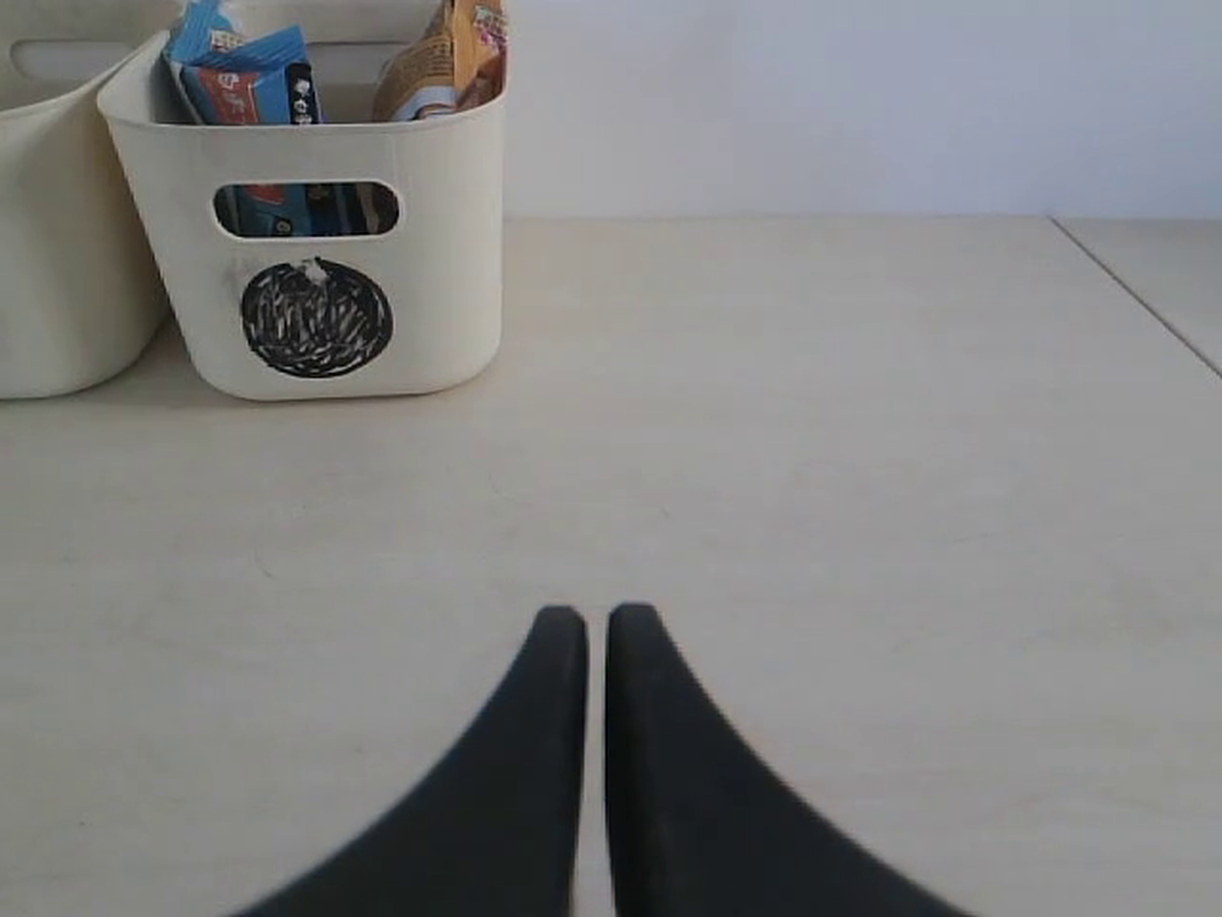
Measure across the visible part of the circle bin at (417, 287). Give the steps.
True span ≈ 15.8 cm
Edge pixels: (142, 216), (501, 221)
Span in pixels = √((501 - 142)² + (221 - 216)²) = 359 px
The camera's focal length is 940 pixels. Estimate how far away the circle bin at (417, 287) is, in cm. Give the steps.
Distance from the camera = focal length × true span / span in pixels = 940 × 15.8 / 359 = 41.4 cm
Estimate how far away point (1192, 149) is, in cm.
65.4
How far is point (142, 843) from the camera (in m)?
0.29
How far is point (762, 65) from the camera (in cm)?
60.9
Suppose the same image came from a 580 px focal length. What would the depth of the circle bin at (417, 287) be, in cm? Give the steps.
Distance from the camera = focal length × true span / span in pixels = 580 × 15.8 / 359 = 25.5 cm
